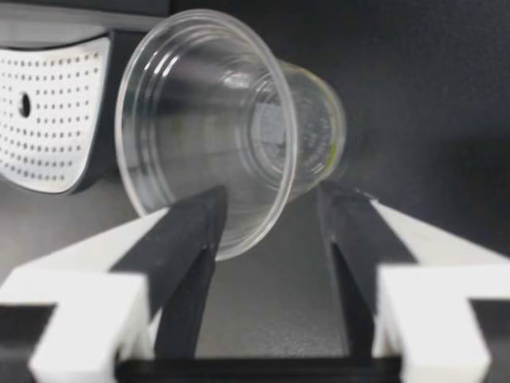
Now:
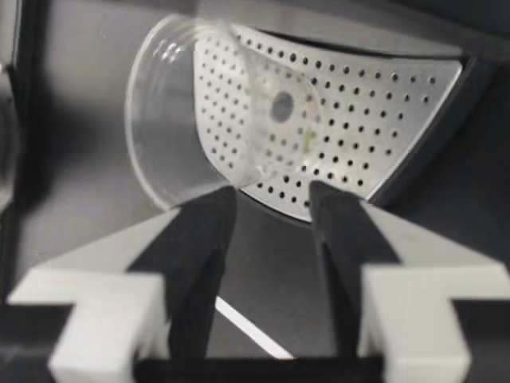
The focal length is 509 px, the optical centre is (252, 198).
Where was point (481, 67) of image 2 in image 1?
[120, 34]
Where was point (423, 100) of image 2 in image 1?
[93, 69]
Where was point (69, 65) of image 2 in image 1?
out of view
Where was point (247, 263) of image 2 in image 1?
[48, 247]
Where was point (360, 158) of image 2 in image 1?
[73, 128]
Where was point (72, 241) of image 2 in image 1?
out of view
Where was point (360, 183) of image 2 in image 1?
[80, 148]
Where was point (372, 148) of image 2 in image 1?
[80, 117]
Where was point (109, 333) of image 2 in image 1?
on the gripper
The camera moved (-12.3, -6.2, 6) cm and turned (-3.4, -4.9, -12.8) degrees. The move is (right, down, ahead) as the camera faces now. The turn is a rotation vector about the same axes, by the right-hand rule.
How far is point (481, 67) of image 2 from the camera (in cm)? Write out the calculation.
In image 1: (120, 34)
Lens distortion: small
With the camera's turn undone = (120, 34) rotated by (3.4, 4.9, 12.8) degrees = (206, -18)
Parallax in x = 206 - 481 = -275 px
Pixels from centre = 206 - 252 = -46 px
Depth = (focal length * move right - pixels from centre * move ahead) / parallax = (509 * (-12.3) - (-46) * 6) / (-275) = (-6260.7 - (-276)) / (-275) = -5984.7 / (-275) = 21.8 cm
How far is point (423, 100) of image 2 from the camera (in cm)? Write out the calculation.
In image 1: (93, 69)
Lens distortion: small
With the camera's turn undone = (93, 69) rotated by (3.4, 4.9, 12.8) degrees = (172, 12)
Parallax in x = 172 - 423 = -251 px
Pixels from centre = 172 - 252 = -80 px
Depth = (focal length * move right - pixels from centre * move ahead) / parallax = (509 * (-12.3) - (-80) * 6) / (-251) = (-6260.7 - (-480)) / (-251) = -5780.7 / (-251) = 23.0 cm
